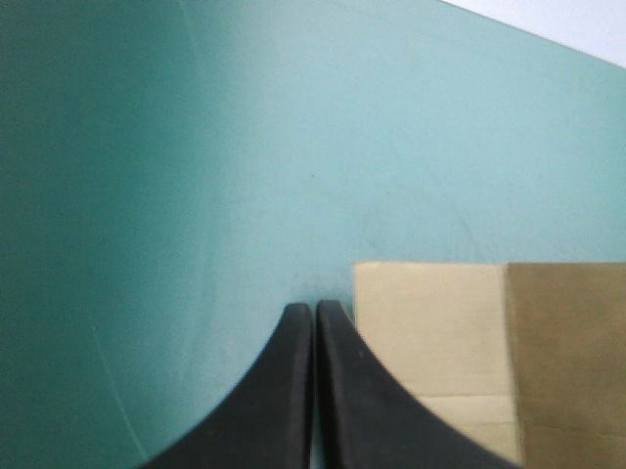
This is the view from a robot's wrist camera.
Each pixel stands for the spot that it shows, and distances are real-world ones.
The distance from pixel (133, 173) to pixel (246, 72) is 128 mm.
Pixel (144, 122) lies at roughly 352 mm from the camera.
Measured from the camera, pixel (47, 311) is 289 mm away.
